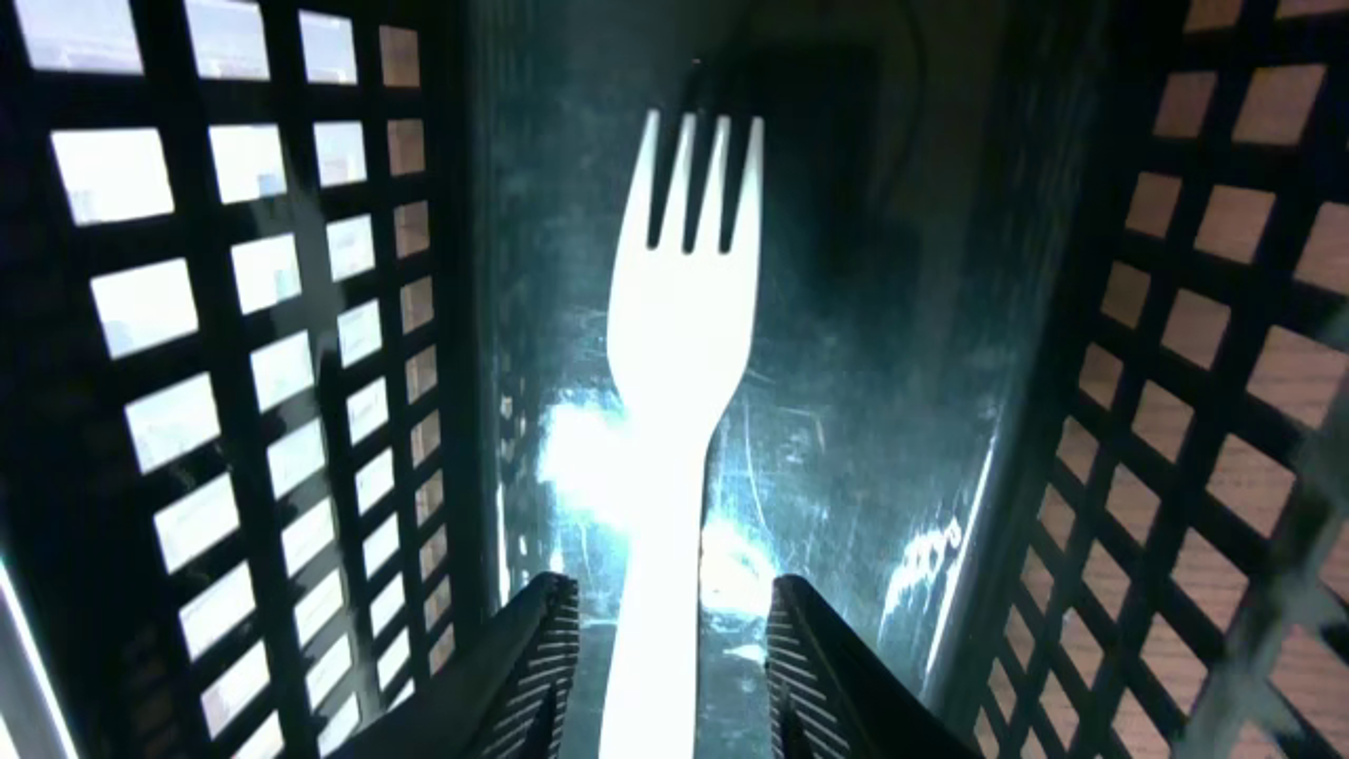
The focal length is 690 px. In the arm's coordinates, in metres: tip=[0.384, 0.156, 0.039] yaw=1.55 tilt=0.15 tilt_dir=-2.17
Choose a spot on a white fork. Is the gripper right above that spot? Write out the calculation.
White fork: pixel (681, 296)
Going straight down, the gripper lands at: (696, 476)
Error right in the image ≈ -0.003 m
Error up in the image ≈ 0.038 m
Image right, in the arm's axes = (cos(yaw), sin(yaw)) = (cos(1.55), sin(1.55)) = (0.021, 1.000)
Image up, in the arm's axes = (-sin(yaw), cos(yaw)) = (-1.000, 0.021)
Move = error right · image right + error up · image up = -0.003 · (0.021, 1.000) + 0.038 · (-1.000, 0.021) = (-0.038, -0.002) m
Goal = tip + move = (0.384, 0.156) + (-0.038, -0.002) = (0.346, 0.154) m
Distance to move = √((-0.038)² + (-0.002)²) = 0.038 m
Lined up (within 0.02 m)? 0.038 ≥ 0.02, so no
